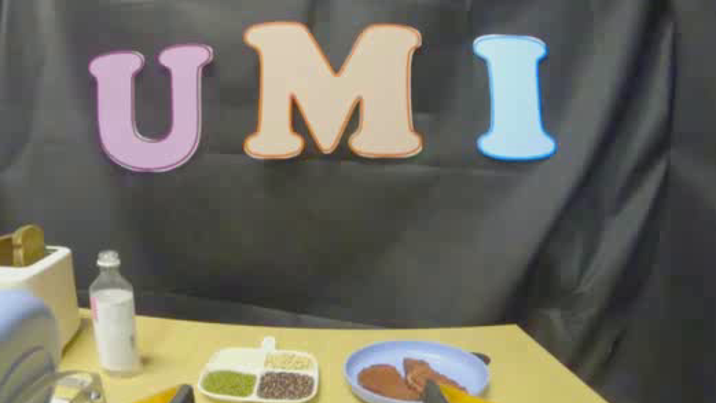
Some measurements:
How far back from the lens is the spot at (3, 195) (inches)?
Estimated at 35.7 inches.

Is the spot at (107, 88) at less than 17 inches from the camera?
no

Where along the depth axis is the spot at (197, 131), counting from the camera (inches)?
Somewhere near 36.7 inches.

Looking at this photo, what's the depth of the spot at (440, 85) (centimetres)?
About 92.0 centimetres from the camera.

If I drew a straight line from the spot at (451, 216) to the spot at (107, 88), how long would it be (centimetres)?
Approximately 85.6 centimetres.

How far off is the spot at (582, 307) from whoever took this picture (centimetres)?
About 84.9 centimetres.

